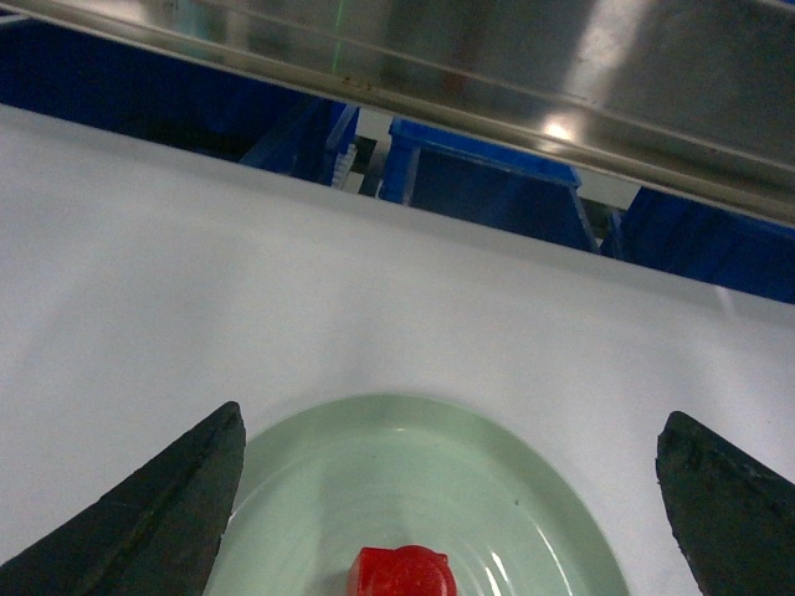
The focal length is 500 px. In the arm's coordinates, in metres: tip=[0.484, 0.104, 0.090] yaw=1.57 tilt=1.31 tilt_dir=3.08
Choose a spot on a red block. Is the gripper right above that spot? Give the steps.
Red block: at (403, 574)
Spot straight below the gripper: (384, 547)
Error right in the picture ≈ 0.005 m
Error up in the picture ≈ -0.008 m
Picture right, in the arm's axes = (cos(yaw), sin(yaw)) = (cos(1.57), sin(1.57)) = (0.001, 1.000)
Picture up, in the arm's axes = (-sin(yaw), cos(yaw)) = (-1.000, 0.001)
Move = error right × picture right + error up × picture up = 0.005 × (0.001, 1.000) + (-0.008) × (-1.000, 0.001) = (0.008, 0.005) m
Goal = tip + move = (0.484, 0.104) + (0.008, 0.005) = (0.492, 0.109) m
Length of the move = √(0.008² + 0.005²) = 0.009 m
Lined up (within 0.02 m)? 0.009 < 0.02, so yes
